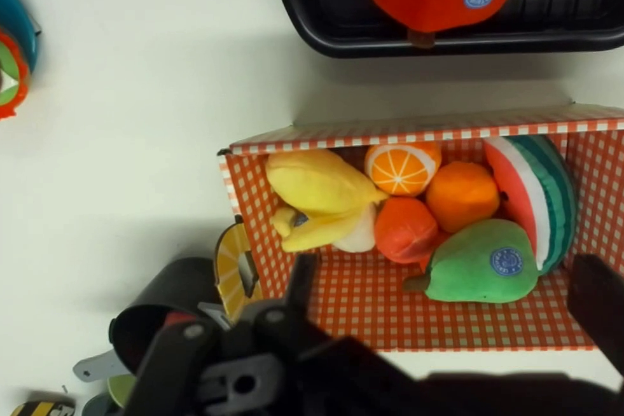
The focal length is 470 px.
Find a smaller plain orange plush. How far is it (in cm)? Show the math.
Pixel: (463, 201)
Edge pixels: (429, 207), (493, 180)
Size in the image = √((493 − 429)² + (207 − 180)²) = 69 px
Physical size ≈ 5.1 cm
Depth = focal length × physical size / size in the image = 470 × 5.1 / 69 = 34.7 cm
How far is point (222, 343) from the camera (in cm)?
11.2
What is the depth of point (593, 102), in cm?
34.9
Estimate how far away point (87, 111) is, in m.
0.397
